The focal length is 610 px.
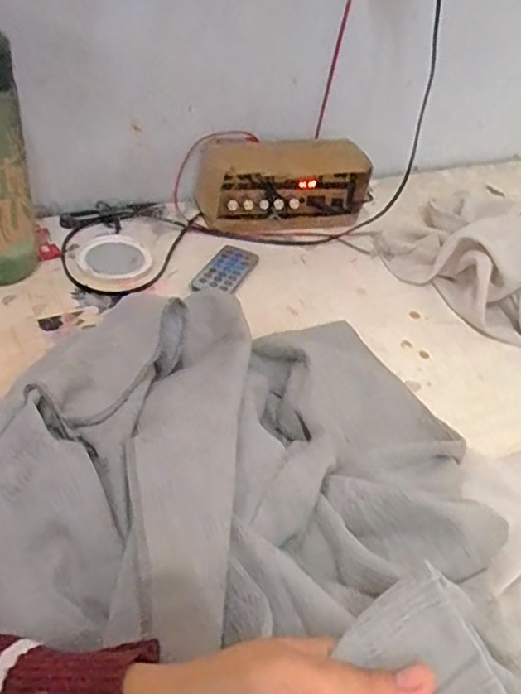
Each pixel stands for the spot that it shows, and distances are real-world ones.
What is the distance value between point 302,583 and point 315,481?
0.205ft

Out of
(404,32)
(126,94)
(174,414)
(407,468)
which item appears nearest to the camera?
(174,414)

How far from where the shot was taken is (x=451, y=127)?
0.823 metres

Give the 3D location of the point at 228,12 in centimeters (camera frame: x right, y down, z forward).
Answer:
(-3.0, -31.5, 56.1)

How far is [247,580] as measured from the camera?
0.310 metres

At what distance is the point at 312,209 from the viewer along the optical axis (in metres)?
0.686

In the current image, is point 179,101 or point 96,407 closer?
point 96,407

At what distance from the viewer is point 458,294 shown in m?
0.619

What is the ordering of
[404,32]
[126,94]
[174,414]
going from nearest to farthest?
[174,414] < [126,94] < [404,32]

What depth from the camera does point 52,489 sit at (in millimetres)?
316

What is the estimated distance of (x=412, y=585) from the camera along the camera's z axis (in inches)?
9.77

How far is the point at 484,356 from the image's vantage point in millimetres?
573

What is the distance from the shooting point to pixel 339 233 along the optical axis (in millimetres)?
678

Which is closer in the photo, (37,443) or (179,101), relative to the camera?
(37,443)

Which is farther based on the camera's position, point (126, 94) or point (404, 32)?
point (404, 32)

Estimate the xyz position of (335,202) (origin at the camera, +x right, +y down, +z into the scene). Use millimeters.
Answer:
(86, -165, 692)

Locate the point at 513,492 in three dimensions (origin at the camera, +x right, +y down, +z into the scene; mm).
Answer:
(170, 97, 420)

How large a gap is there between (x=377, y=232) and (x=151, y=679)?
53.8 centimetres

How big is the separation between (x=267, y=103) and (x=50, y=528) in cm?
53.8

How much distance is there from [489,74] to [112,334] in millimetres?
640

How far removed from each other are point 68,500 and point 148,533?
0.049 metres

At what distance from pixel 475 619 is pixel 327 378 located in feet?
0.640

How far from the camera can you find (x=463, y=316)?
60.2cm
